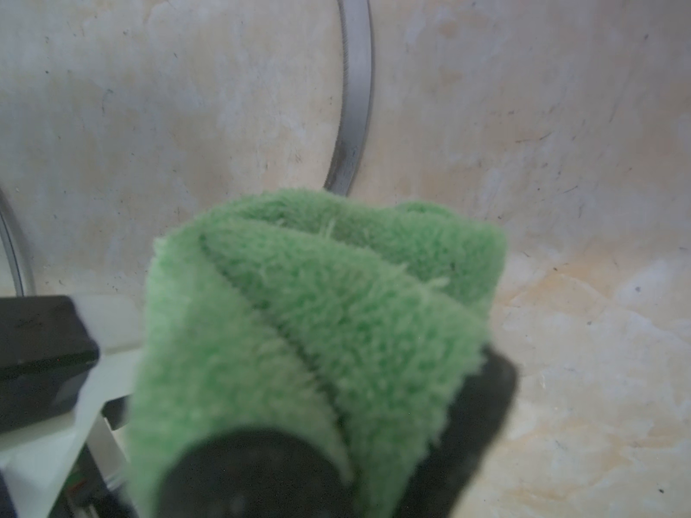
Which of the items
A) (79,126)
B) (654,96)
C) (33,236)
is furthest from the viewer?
(33,236)

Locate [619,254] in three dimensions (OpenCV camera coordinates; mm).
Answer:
(132, -2, 133)

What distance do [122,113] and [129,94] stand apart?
1.4cm

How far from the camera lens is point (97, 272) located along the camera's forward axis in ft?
0.859

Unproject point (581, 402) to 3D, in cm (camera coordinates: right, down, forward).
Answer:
(13.0, 7.3, 14.9)

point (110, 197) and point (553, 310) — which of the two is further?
point (110, 197)

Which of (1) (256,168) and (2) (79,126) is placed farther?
(2) (79,126)

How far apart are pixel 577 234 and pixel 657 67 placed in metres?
0.068

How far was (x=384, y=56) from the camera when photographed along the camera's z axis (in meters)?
0.154

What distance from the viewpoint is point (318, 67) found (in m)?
0.166

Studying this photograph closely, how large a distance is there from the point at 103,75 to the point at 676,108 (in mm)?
327

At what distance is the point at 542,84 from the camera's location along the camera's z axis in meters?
0.133

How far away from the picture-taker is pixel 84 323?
97 mm

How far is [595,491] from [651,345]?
0.088 meters

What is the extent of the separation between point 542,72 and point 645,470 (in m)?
0.200

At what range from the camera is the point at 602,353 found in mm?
141

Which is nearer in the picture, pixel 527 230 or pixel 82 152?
pixel 527 230

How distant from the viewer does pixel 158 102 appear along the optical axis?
0.207m

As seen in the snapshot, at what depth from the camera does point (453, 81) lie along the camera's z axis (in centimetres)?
14.5

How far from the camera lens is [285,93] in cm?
17.5

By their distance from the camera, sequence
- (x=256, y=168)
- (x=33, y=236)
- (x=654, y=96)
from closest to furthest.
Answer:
(x=654, y=96) < (x=256, y=168) < (x=33, y=236)

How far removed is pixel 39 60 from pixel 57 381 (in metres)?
0.263

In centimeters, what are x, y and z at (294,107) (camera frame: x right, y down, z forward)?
(-2.9, -8.1, 17.5)
